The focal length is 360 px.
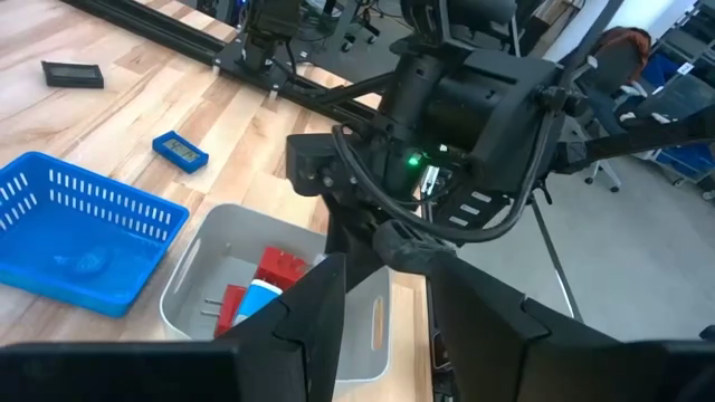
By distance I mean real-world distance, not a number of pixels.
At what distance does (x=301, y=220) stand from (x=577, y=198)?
3369 mm

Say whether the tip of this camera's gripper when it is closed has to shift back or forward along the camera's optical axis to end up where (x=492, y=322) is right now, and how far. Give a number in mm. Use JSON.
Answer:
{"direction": "back", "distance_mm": 41}

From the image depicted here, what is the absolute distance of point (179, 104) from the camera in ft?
1.819

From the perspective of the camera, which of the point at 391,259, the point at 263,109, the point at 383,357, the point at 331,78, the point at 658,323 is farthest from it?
the point at 658,323

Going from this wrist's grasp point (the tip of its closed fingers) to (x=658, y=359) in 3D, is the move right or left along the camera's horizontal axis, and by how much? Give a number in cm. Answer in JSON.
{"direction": "right", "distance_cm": 1.9}

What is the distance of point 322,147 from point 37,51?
524 millimetres

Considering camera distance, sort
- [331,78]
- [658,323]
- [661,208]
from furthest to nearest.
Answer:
[661,208], [658,323], [331,78]

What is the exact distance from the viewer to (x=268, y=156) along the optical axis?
559mm

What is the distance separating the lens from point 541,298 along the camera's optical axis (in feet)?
6.694

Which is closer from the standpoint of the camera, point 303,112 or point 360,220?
point 360,220

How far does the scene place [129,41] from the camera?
0.609 meters

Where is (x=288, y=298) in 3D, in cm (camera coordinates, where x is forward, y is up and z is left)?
(7.4, -1.9, 1.5)

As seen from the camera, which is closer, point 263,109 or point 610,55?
point 263,109

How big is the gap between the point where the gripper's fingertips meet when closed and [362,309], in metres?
0.315

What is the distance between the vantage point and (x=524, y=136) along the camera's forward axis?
0.210m

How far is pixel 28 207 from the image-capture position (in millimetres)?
345

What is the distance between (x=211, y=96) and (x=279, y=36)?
155mm

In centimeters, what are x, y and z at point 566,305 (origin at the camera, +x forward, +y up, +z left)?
(209.3, -58.6, -120.3)

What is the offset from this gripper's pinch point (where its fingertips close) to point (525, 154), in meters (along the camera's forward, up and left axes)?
(0.109, 0.049, -0.090)

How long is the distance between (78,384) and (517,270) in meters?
2.333

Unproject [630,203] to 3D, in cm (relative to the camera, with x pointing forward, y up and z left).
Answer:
(364.3, 1.1, -274.7)

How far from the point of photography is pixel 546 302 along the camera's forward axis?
6.678 ft

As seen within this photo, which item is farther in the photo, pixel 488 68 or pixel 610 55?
pixel 610 55

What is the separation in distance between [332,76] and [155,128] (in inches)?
17.21

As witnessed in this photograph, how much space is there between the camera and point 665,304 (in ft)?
8.386

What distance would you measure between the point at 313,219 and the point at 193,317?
208 millimetres

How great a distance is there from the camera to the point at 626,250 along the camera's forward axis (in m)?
2.885
